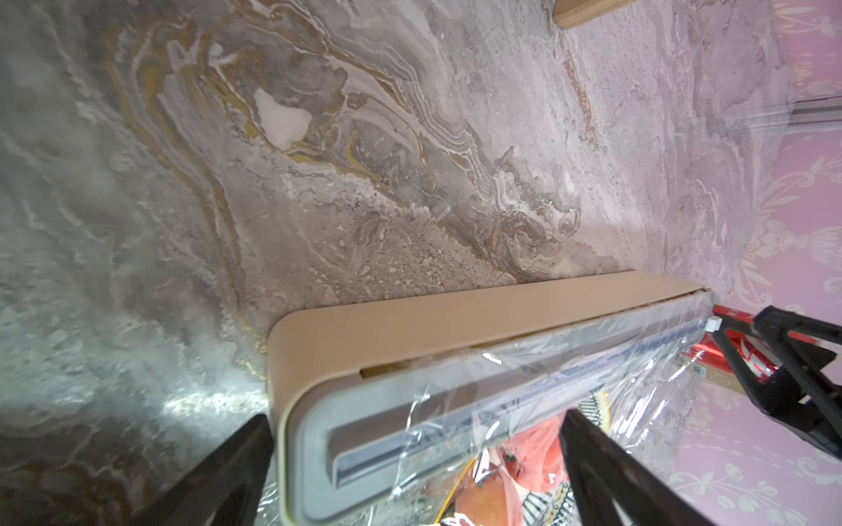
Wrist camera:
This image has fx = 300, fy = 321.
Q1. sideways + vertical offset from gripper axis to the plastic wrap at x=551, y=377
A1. Right by 0.065 meters, down by 0.026 meters.

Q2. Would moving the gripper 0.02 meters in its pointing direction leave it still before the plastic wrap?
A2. Yes.

